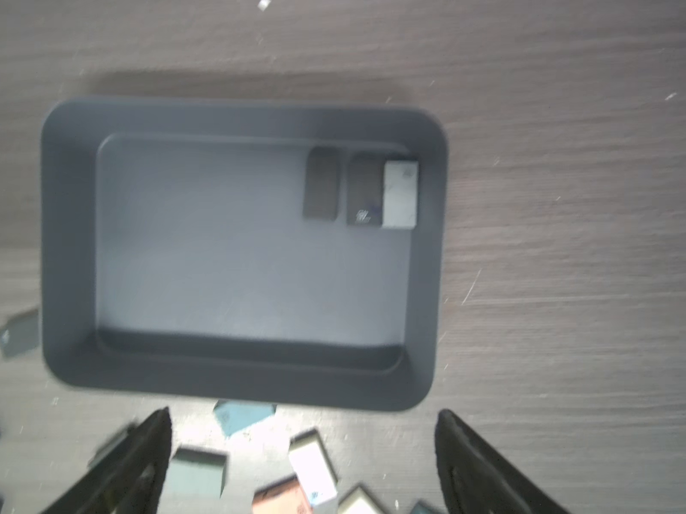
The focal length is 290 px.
Is the white eraser @ (x=401, y=174) narrow enough to fit in the gripper, which opens to 1cm? Answer in JSON.
Answer:
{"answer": false}
If the dark grey block eraser @ (x=320, y=204) had to go to where the white eraser @ (x=401, y=174) is, what would the move be in the camera's left/right, up/down and forward/back directions? I need it in cm. Use signs: + is right and up and forward. Answer in JSON.
Answer:
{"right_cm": 5.9, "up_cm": 1.9, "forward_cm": -1.1}
Is the dark grey block eraser @ (x=320, y=204) narrow enough to be grasped by fingers that can open only to 1cm? Answer in JSON.
Answer:
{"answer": false}
